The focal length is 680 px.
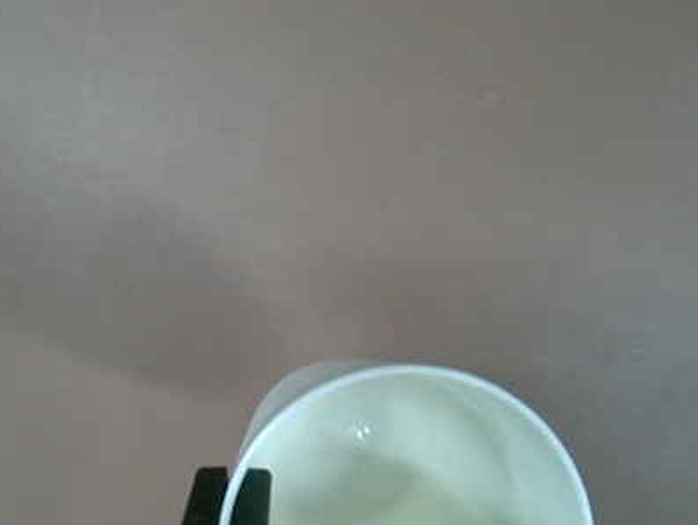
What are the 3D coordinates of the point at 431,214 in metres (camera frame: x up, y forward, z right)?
(0.021, 0.302, 0.035)

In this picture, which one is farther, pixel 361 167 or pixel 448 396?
pixel 361 167

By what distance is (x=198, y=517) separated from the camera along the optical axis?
133mm

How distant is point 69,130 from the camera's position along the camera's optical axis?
292 millimetres

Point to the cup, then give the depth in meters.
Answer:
[425,494], 0.198 meters

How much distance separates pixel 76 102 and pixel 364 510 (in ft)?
0.694

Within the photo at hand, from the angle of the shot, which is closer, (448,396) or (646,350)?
(448,396)

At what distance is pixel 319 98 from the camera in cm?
29.7

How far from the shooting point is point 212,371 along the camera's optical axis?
0.987 ft

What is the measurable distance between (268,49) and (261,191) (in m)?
0.061

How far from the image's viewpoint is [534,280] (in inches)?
12.02

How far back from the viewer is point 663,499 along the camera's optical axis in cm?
31.3

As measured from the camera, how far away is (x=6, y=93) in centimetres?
29.0

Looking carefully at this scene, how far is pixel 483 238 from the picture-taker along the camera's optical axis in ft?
0.995

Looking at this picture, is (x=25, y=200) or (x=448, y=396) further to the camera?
(x=25, y=200)

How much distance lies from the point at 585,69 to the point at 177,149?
7.02 inches

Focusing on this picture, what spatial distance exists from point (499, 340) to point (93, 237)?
0.611ft

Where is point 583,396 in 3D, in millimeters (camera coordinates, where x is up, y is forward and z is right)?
(-59, 309, 102)
